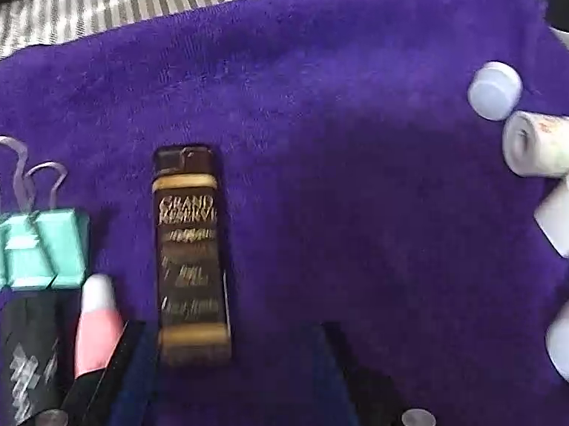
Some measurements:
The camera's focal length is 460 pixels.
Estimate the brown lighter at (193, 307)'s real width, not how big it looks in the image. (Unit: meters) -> 0.021 m
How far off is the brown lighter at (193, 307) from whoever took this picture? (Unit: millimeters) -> Close to 139 mm.
